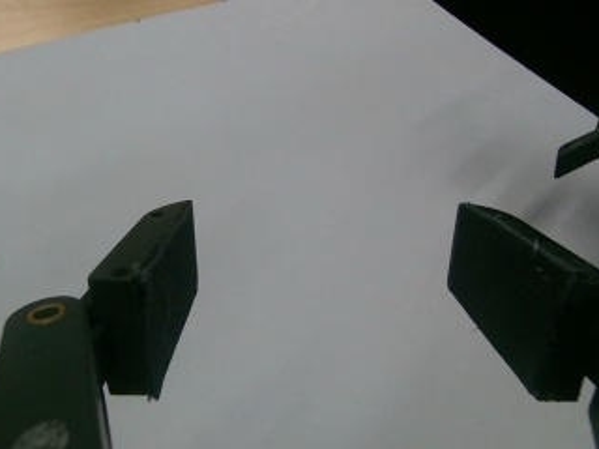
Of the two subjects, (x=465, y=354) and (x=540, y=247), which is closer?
(x=540, y=247)

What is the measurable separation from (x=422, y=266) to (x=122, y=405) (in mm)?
211

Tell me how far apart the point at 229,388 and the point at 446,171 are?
26.4 cm

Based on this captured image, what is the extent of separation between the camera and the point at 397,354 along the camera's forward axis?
25.3cm

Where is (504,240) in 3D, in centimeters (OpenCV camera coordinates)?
(4.3, 0.3, 8.7)

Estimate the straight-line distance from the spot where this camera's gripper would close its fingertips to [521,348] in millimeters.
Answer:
53

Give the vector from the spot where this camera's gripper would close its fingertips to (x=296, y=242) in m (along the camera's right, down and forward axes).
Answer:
(-0.008, 0.006, 0.164)

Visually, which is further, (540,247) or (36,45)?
(36,45)

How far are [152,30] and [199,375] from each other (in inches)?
12.01

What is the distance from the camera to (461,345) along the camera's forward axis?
0.270 m

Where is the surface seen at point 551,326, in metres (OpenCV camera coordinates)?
(0.046, 0.019, 0.075)

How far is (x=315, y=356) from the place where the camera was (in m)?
0.236

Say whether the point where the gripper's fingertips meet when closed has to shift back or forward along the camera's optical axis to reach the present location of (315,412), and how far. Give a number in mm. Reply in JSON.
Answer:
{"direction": "forward", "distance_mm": 106}

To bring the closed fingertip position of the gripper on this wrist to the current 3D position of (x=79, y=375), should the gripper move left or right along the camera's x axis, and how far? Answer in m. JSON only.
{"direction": "left", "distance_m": 0.036}

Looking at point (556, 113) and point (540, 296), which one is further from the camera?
point (556, 113)

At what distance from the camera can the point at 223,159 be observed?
0.981ft

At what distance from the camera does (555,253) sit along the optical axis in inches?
3.02

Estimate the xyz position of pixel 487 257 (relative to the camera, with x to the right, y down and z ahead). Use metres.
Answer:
(0.042, 0.007, 0.092)

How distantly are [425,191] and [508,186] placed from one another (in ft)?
0.308

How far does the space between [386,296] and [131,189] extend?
0.600 ft

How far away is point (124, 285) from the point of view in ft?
0.221

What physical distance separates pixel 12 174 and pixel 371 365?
0.819 ft

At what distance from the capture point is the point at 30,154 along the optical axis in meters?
0.254

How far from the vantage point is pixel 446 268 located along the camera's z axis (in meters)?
0.303

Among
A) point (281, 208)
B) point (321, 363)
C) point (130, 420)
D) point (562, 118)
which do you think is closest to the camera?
point (130, 420)

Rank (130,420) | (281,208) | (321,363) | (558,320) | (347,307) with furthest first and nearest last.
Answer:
(281,208) → (347,307) → (321,363) → (130,420) → (558,320)

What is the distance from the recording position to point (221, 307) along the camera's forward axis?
0.775ft
